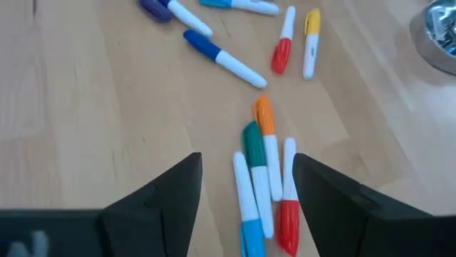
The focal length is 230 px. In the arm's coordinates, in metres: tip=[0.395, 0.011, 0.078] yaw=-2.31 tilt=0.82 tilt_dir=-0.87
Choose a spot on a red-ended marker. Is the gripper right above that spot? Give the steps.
Red-ended marker: pixel (287, 203)
Going straight down, the gripper lands at: (226, 194)
Gap right in the picture: about 0.045 m
Gap up in the picture: about -0.008 m
Picture right, in the arm's axes = (cos(yaw), sin(yaw)) = (cos(-2.31), sin(-2.31)) = (-0.674, -0.739)
Picture up, in the arm's axes = (-sin(yaw), cos(yaw)) = (0.739, -0.674)
Move = gap right * picture right + gap up * picture up = 0.045 * (-0.674, -0.739) + (-0.008) * (0.739, -0.674) = (-0.036, -0.028) m
Target = tip + move = (0.395, 0.011) + (-0.036, -0.028) = (0.359, -0.017) m
Length of the move = sqrt((-0.036)^2 + (-0.028)^2) = 0.046 m
Lined up (within 0.02 m)? 0.046 >= 0.02, so no
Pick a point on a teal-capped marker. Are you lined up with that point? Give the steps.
Teal-capped marker: pixel (254, 171)
Going straight down, the gripper lands at: (226, 194)
Gap right in the picture: about 0.020 m
Gap up in the picture: about 0.015 m
Picture right, in the arm's axes = (cos(yaw), sin(yaw)) = (cos(-2.31), sin(-2.31)) = (-0.674, -0.739)
Picture up, in the arm's axes = (-sin(yaw), cos(yaw)) = (0.739, -0.674)
Move = gap right * picture right + gap up * picture up = 0.020 * (-0.674, -0.739) + 0.015 * (0.739, -0.674) = (-0.002, -0.025) m
Target = tip + move = (0.395, 0.011) + (-0.002, -0.025) = (0.393, -0.014) m
Length of the move = sqrt((-0.002)^2 + (-0.025)^2) = 0.025 m
Lined up (within 0.02 m)? 0.025 >= 0.02, so no
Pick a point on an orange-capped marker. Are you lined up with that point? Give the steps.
Orange-capped marker: pixel (266, 143)
Going straight down, the gripper lands at: (226, 194)
Gap right in the picture: about 0.031 m
Gap up in the picture: about 0.039 m
Picture right, in the arm's axes = (cos(yaw), sin(yaw)) = (cos(-2.31), sin(-2.31)) = (-0.674, -0.739)
Picture up, in the arm's axes = (-sin(yaw), cos(yaw)) = (0.739, -0.674)
Move = gap right * picture right + gap up * picture up = 0.031 * (-0.674, -0.739) + 0.039 * (0.739, -0.674) = (0.008, -0.049) m
Target = tip + move = (0.395, 0.011) + (0.008, -0.049) = (0.403, -0.038) m
Length of the move = sqrt(0.008^2 + (-0.049)^2) = 0.050 m
Lined up (within 0.02 m)? 0.050 >= 0.02, so no
